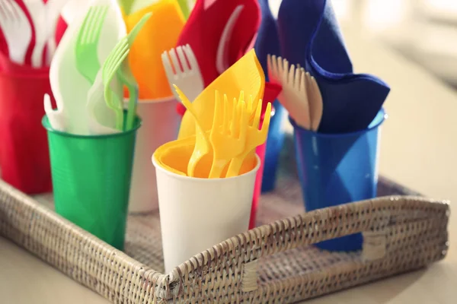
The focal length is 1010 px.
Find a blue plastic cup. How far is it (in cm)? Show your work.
Position in the image: (338, 172)
Opposite edges: (333, 249), (340, 134)
Size in the image = sqrt((340 - 333)^2 + (249 - 134)^2) = 115 px
Actual size ≈ 9.3 cm
Depth = focal length * actual size / size in the image = 1010 * 9.3 / 115 = 81.7 cm
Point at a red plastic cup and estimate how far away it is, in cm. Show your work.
Position in the image: (257, 185)
Opposite edges: (251, 228), (265, 140)
Size in the image = sqrt((265 - 251)^2 + (228 - 140)^2) = 89 px
Actual size ≈ 7.2 cm
Depth = focal length * actual size / size in the image = 1010 * 7.2 / 89 = 81.7 cm
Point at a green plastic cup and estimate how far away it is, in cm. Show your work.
Position in the image: (92, 179)
Opposite edges: (81, 135), (113, 246)
Size in the image = sqrt((113 - 81)^2 + (246 - 135)^2) = 116 px
Actual size ≈ 9.0 cm
Depth = focal length * actual size / size in the image = 1010 * 9.0 / 116 = 78.4 cm
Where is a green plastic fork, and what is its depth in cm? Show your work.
Position in the image: (123, 77)
Opposite edges: (117, 128), (145, 14)
Size in the image = sqrt((145 - 117)^2 + (128 - 14)^2) = 117 px
Actual size ≈ 8.8 cm
Depth = focal length * actual size / size in the image = 1010 * 8.8 / 117 = 76.0 cm
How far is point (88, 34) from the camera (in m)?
0.755
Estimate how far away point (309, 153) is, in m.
0.802
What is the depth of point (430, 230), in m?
0.824
